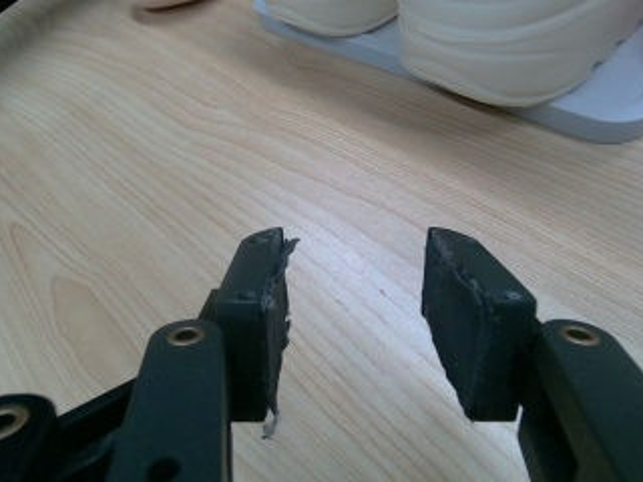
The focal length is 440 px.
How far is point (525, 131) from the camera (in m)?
0.197
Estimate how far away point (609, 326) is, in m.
0.149
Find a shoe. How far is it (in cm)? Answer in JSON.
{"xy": [509, 53], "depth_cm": 16.3}
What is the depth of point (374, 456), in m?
0.147
